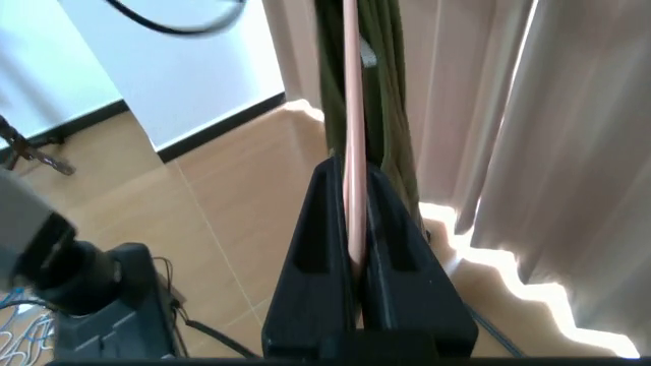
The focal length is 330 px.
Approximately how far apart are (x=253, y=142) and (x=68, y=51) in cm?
132.9

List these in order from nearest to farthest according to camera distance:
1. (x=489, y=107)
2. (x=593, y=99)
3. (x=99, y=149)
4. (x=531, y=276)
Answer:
(x=593, y=99) < (x=489, y=107) < (x=531, y=276) < (x=99, y=149)

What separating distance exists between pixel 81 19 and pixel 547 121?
64.60 inches

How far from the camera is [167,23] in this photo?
1470mm

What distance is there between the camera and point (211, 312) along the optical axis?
3.884 feet

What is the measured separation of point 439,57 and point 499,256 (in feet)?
2.16

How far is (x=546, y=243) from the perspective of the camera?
84.5cm

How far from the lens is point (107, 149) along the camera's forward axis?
2.01m

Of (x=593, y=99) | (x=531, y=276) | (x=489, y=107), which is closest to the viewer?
(x=593, y=99)

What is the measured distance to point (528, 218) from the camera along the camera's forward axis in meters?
0.84

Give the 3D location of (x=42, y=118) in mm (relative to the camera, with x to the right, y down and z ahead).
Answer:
(-1804, -421, 2069)

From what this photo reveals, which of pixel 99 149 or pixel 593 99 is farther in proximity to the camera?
pixel 99 149

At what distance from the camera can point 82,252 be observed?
0.42 m

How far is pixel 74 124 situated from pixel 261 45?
4.725 feet

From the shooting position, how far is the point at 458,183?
96.2 centimetres

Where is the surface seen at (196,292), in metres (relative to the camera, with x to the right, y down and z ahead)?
(-0.482, 0.417, 1.249)

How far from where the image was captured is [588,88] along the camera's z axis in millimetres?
560

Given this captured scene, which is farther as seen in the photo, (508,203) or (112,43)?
(112,43)

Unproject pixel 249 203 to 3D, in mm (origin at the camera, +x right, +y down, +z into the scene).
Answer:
(-331, 92, 1493)

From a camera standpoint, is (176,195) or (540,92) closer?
(540,92)

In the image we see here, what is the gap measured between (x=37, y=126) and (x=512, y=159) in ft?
8.73

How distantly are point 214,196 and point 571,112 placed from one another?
1.39 m

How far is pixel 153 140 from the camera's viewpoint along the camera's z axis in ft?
5.64
